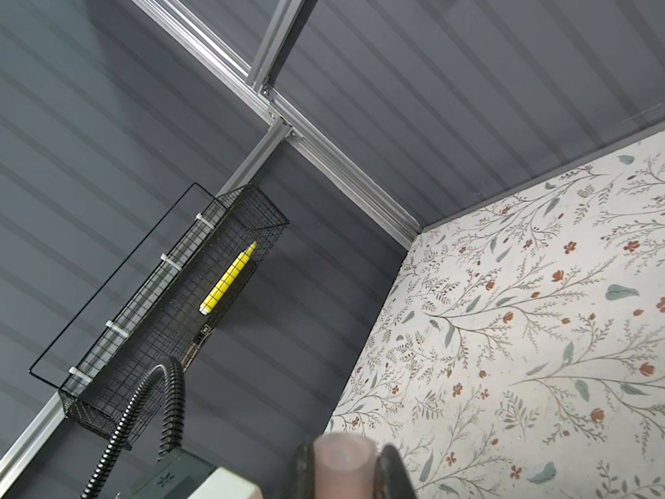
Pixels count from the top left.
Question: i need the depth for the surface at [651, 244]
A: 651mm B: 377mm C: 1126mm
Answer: B

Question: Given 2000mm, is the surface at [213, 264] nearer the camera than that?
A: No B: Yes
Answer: B

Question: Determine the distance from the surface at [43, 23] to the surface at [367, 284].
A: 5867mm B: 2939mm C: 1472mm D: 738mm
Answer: D

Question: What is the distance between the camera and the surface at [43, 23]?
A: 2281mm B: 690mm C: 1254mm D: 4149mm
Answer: B

